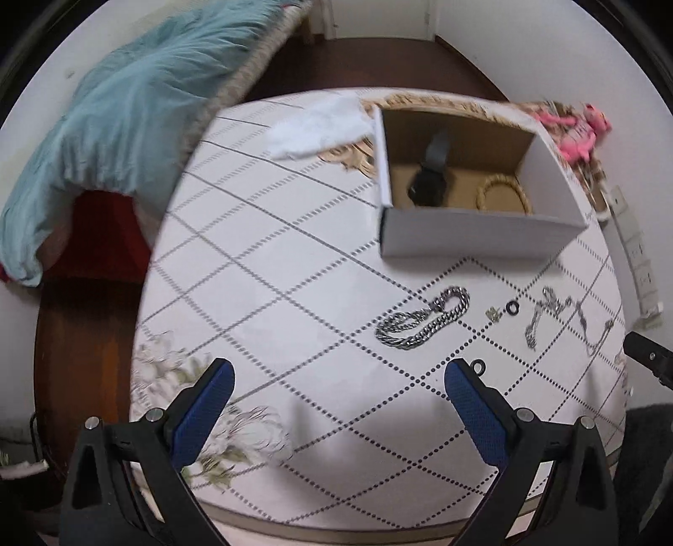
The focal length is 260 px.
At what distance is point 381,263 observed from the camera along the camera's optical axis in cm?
21.0

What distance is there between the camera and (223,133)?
302 mm

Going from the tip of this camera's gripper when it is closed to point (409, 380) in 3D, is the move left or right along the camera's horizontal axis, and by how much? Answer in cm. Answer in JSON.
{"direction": "right", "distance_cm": 5.3}

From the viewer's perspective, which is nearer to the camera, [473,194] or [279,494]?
[279,494]

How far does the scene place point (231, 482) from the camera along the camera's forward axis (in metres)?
0.156

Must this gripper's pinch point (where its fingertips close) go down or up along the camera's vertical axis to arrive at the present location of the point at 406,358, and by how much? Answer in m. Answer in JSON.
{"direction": "down", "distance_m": 0.019}

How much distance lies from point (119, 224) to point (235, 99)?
0.344 metres

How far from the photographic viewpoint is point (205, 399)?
0.257ft

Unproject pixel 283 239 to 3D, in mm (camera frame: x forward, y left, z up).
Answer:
(227, 49, 41)

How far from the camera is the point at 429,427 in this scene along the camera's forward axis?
0.533 feet

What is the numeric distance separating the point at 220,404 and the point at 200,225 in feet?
0.707

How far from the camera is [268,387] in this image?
0.184 metres

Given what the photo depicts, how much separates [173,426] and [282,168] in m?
0.264

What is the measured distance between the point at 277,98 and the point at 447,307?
384mm

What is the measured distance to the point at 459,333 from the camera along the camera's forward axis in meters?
0.184

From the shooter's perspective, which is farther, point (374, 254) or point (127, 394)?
point (127, 394)

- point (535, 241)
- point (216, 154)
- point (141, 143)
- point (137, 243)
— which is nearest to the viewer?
point (535, 241)

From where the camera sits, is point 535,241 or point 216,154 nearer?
point 535,241

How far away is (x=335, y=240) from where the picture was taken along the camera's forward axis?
222 mm

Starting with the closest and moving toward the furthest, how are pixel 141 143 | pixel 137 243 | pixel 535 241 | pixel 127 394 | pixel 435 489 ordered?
1. pixel 435 489
2. pixel 535 241
3. pixel 141 143
4. pixel 137 243
5. pixel 127 394

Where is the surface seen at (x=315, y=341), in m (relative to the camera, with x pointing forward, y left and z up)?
(0.193, 0.017, -0.043)

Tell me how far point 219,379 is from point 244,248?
0.158 meters

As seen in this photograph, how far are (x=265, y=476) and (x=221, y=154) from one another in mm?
359

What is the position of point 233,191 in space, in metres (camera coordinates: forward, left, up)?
(0.255, 0.115, 0.104)

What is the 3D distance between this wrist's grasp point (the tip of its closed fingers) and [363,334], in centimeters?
6.5

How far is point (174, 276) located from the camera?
225 millimetres

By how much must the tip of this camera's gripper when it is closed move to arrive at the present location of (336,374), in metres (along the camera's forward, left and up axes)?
(0.053, 0.001, -0.031)
